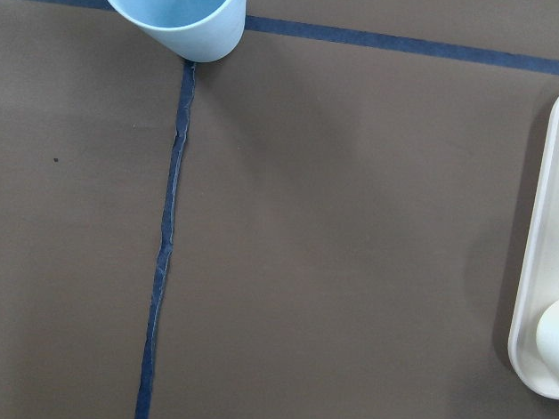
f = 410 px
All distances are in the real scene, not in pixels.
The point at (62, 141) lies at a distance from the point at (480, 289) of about 310 millimetres.
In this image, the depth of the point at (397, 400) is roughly 291 millimetres.
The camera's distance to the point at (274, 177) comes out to 289 millimetres.
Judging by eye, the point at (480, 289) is 289 millimetres from the camera.
